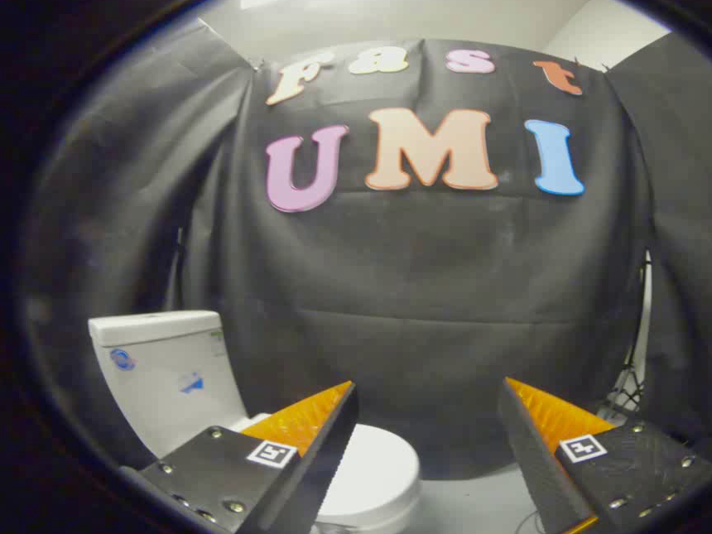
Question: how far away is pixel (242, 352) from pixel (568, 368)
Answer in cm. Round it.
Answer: ~98 cm

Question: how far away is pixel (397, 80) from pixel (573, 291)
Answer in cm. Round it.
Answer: ~89 cm

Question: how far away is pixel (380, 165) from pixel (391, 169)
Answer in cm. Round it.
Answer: ~3 cm

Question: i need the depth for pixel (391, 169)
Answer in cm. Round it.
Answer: ~66 cm

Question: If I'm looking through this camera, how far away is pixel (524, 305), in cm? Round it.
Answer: ~54 cm

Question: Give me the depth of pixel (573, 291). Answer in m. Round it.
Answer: ~0.50 m

